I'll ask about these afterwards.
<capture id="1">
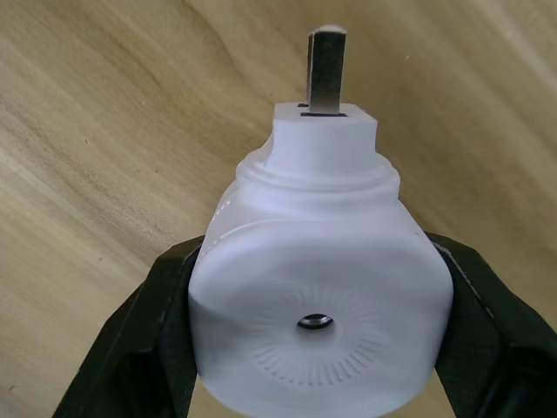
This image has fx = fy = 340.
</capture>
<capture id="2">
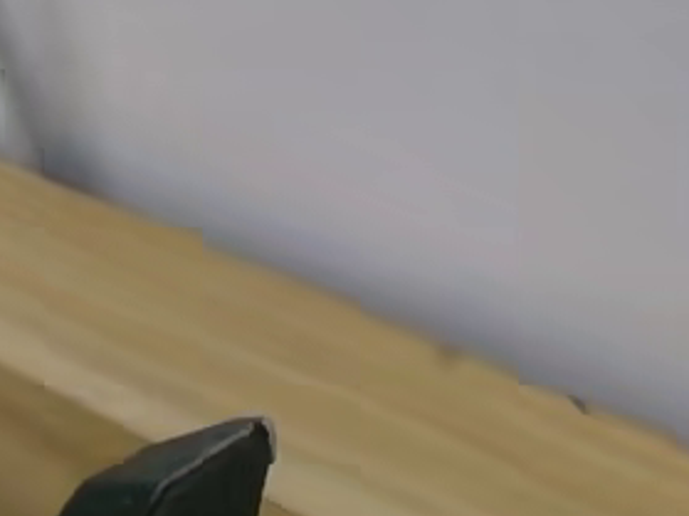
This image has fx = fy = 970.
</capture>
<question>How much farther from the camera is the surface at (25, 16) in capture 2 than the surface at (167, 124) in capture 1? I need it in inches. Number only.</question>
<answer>10.4</answer>
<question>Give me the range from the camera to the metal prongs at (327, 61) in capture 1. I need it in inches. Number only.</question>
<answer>2.7</answer>
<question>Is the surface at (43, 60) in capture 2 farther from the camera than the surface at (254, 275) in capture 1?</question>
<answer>Yes</answer>
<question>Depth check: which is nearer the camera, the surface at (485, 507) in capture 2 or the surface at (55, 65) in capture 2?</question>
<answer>surface at (485, 507) in capture 2</answer>
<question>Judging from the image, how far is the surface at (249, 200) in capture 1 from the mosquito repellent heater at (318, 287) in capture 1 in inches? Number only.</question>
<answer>0.9</answer>
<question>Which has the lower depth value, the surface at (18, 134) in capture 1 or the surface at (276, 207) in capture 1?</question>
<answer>surface at (276, 207) in capture 1</answer>
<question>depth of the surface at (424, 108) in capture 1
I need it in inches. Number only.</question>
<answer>4.0</answer>
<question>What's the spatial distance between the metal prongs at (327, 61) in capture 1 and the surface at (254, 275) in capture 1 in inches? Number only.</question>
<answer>1.8</answer>
